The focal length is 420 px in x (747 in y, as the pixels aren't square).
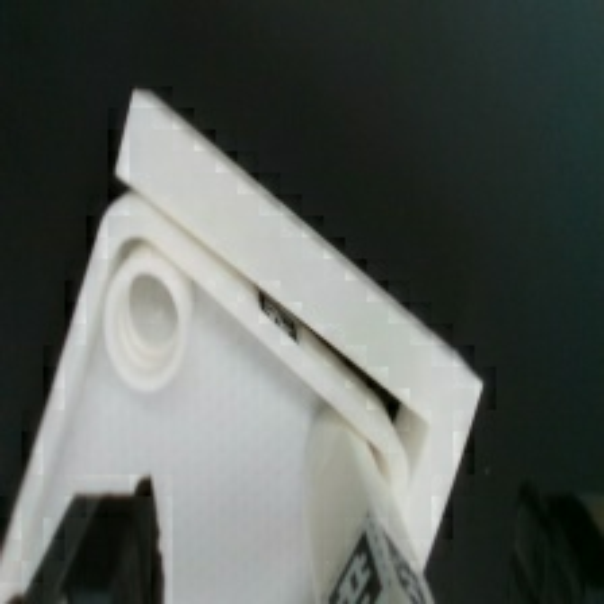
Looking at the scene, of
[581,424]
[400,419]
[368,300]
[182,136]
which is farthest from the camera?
[581,424]

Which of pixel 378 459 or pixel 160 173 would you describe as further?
pixel 378 459

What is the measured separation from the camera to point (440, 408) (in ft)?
0.68

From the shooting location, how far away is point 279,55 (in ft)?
0.65

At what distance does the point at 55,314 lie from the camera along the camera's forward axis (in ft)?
0.64

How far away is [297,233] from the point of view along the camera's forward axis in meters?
0.18

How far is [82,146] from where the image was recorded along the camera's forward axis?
18.8cm

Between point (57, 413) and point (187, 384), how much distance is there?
2.16 inches

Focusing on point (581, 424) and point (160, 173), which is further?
point (581, 424)

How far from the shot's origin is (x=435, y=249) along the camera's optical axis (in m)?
0.22

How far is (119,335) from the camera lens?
177mm

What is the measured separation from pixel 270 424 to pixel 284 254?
5.9cm

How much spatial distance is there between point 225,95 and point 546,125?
0.539 feet

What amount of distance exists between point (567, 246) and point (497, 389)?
58 millimetres

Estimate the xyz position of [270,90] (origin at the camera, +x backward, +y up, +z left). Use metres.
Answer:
(-0.198, 0.054, 0.016)

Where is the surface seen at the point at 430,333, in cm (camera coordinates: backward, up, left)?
(-22.8, -1.1, -6.6)

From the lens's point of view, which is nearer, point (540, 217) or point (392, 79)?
point (392, 79)

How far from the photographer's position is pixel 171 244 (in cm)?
17.4

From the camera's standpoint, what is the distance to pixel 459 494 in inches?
9.69

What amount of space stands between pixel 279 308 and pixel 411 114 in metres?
0.09

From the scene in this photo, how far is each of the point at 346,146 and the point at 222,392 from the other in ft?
0.30

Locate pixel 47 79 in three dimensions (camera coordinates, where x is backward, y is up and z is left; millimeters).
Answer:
(-182, 52, 111)

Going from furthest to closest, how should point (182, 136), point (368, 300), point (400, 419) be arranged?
1. point (400, 419)
2. point (368, 300)
3. point (182, 136)
